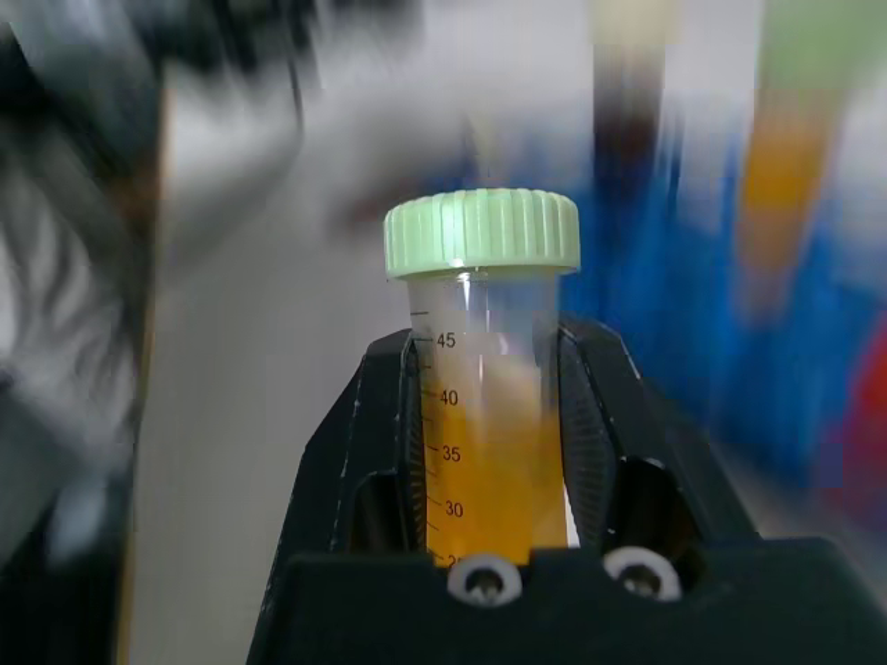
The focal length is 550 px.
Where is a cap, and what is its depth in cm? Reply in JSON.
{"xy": [481, 227], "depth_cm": 8.3}
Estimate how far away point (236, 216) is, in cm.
38.6
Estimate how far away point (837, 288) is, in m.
0.180
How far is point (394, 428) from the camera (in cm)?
7.1
